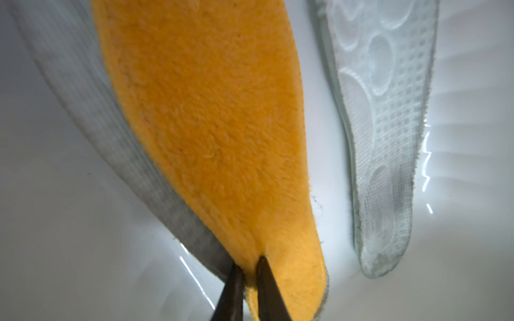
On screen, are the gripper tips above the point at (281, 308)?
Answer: Yes.
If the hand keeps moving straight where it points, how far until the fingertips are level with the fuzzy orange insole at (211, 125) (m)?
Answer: The fuzzy orange insole at (211, 125) is 0.011 m ahead.
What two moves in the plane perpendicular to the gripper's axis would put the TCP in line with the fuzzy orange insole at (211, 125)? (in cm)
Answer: The sideways and vertical offset from the gripper's axis to the fuzzy orange insole at (211, 125) is 1.7 cm to the left and 6.8 cm up.
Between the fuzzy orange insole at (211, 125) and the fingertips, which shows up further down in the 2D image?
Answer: The fingertips are further down in the 2D image.
